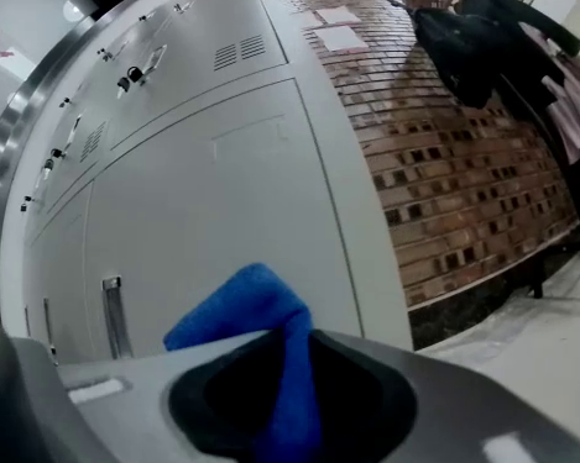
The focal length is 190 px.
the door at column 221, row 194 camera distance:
13.9cm
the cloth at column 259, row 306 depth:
11.2cm
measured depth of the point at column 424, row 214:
51.5cm
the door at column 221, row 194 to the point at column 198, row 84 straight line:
16.5cm
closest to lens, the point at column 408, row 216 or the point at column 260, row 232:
the point at column 260, row 232
